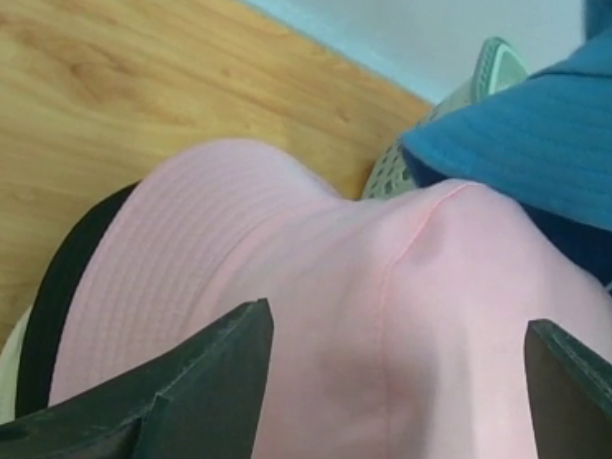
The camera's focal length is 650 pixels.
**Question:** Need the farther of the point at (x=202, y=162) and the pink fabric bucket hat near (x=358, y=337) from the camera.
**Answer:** point at (x=202, y=162)

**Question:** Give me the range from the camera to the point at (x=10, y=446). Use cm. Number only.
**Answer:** 6.9

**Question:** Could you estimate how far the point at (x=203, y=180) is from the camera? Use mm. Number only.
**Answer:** 288

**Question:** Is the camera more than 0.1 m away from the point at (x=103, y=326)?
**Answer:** yes

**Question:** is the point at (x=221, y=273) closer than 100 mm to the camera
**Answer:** no

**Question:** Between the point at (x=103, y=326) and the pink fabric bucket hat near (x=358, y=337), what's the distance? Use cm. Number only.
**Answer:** 11.6

